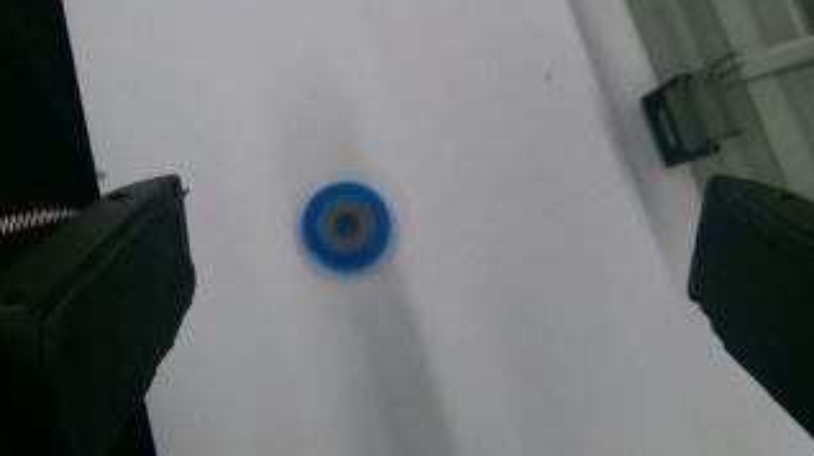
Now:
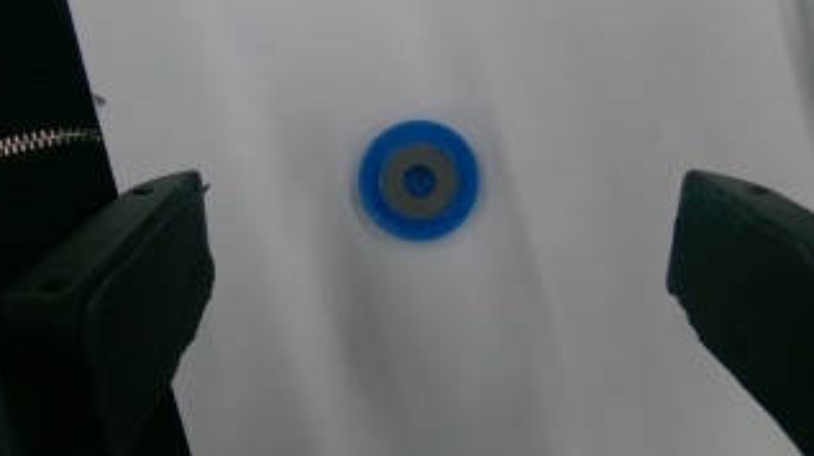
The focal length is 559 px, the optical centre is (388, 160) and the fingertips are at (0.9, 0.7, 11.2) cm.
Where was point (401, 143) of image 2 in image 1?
[332, 197]
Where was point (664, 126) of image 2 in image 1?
[523, 185]
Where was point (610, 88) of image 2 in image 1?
[482, 158]
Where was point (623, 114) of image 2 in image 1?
[493, 176]
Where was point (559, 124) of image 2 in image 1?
[448, 182]
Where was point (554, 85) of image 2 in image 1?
[442, 155]
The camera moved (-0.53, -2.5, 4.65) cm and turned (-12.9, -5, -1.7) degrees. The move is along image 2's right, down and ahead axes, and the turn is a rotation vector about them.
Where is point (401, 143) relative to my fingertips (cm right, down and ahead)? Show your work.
In image 1: (332, 197)
Lens distortion: small
With the camera's turn undone = (332, 197) rotated by (12.9, 5, 1.7) degrees = (382, 69)
Disparity in y = 69 - 143 = -74 px
Pixels from centre = 69 - 160 = -91 px
Depth = (focal length * move down - pixels from centre * move ahead) / disparity = (559 * (-2.5) - (-91) * 4.65) / (-74) = (-1397.5 - (-423.15)) / (-74) = -974.35 / (-74) = 13.2 cm
Right of the camera = (x - centre x) * depth / focal length = (401 - 388) * 13.2 / 559 = 0.3 cm
Down from the camera = (y - centre y) * depth / focal length = (143 - 160) * 13.2 / 559 = -0.4 cm
Offset = (right, down, depth) - fingertips = (0.3, -0.4, 13.2) - (0.9, 0.7, 11.2) = (-0.6, -1.1, 2.0) cm
Between the fingers? no
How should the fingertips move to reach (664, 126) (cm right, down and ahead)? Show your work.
In image 1: (523, 185)
Lens distortion: small
With the camera's turn undone = (523, 185) rotated by (12.9, 5, 1.7) degrees = (580, 62)
Disparity in x = 580 - 664 = -84 px
Pixels from centre = 580 - 388 = 192 px
Depth = (focal length * move right - pixels from centre * move ahead) / disparity = (559 * (-0.53) - 192 * 4.65) / (-84) = (-296.27 - 892.8) / (-84) = -1189.07 / (-84) = 14.2 cm
Right of the camera = (x - centre x) * depth / focal length = (664 - 388) * 14.2 / 559 = 7.0 cm
Down from the camera = (y - centre y) * depth / focal length = (126 - 160) * 14.2 / 559 = -0.9 cm
Offset = (right, down, depth) - fingertips = (7.0, -0.9, 14.2) - (0.9, 0.7, 11.2) = (6.1, -1.6, 3.0) cm
Between the fingers? no
